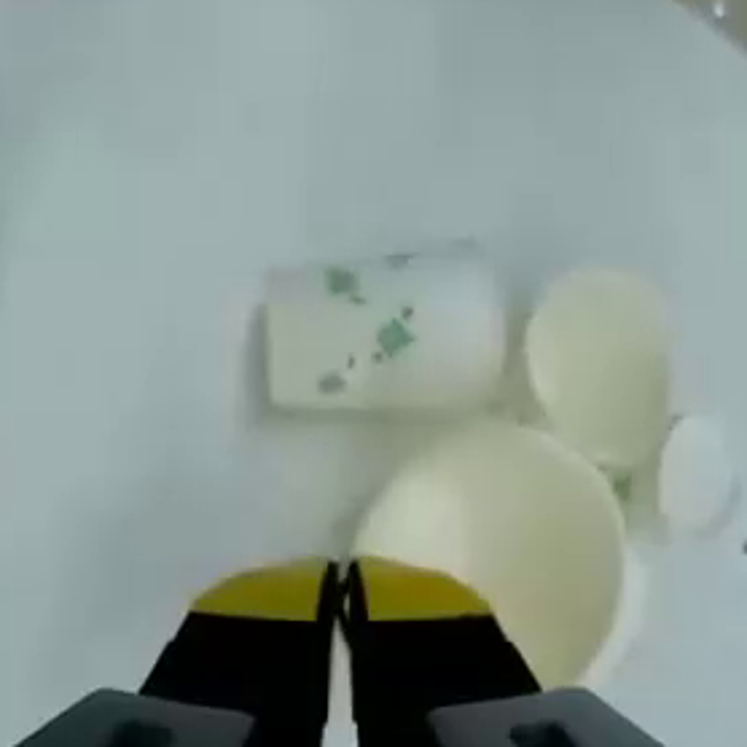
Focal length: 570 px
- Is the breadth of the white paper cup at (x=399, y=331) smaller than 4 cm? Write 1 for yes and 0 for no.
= 0
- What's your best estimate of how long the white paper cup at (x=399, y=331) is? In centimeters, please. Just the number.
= 8.5
